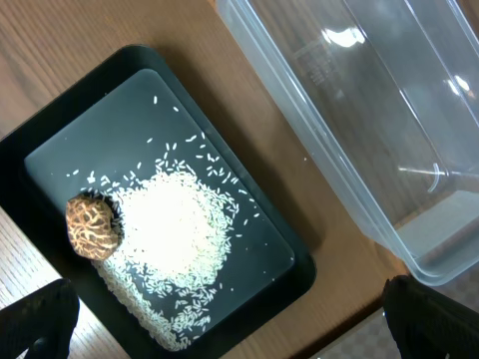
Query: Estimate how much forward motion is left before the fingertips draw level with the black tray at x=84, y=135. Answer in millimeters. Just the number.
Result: 228
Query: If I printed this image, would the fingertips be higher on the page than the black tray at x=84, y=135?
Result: no
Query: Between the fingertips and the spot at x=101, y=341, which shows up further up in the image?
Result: the fingertips
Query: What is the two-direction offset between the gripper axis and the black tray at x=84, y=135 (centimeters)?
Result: 14.3 left, then 2.6 down
